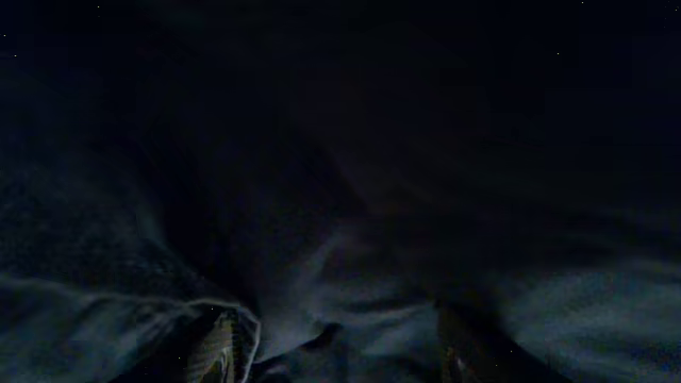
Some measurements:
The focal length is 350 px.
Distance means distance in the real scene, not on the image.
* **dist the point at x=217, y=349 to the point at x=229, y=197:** 4.1 centimeters
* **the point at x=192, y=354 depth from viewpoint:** 6.6 centimeters
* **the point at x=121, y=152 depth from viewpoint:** 9.5 centimeters
